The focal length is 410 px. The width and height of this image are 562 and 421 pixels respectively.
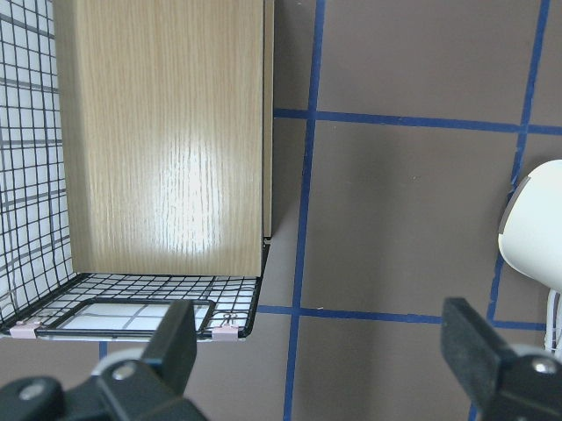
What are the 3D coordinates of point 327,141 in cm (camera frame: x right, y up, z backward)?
(5.0, 7.9, -47.2)

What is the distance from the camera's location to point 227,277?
1.438 ft

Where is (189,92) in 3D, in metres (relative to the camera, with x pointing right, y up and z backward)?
(-0.093, 0.114, -0.394)

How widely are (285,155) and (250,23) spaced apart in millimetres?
145

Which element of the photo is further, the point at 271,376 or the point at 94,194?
the point at 271,376

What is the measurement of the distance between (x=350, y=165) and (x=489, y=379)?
14.91 inches

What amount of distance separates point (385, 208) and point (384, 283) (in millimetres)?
92

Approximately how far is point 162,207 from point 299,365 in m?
0.261

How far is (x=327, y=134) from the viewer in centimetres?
47.1

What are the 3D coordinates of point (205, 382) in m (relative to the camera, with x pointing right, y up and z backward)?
(-0.099, -0.216, -0.505)

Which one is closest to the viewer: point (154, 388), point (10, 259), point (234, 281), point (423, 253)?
point (154, 388)

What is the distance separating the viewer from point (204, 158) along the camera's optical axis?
0.402 m

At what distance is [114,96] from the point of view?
378mm

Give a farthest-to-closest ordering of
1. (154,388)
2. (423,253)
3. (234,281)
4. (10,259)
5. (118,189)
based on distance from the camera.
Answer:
1. (423,253)
2. (234,281)
3. (118,189)
4. (10,259)
5. (154,388)

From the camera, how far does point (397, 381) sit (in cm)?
50.5

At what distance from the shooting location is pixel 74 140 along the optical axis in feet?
1.271

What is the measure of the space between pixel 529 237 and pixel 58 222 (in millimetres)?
484

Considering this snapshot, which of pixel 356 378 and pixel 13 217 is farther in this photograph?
pixel 356 378

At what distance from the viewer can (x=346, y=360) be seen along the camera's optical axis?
0.502 meters

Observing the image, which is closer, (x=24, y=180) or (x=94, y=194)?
(x=24, y=180)

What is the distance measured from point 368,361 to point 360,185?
0.219m

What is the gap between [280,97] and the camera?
18.24 inches

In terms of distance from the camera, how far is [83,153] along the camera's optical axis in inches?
15.29
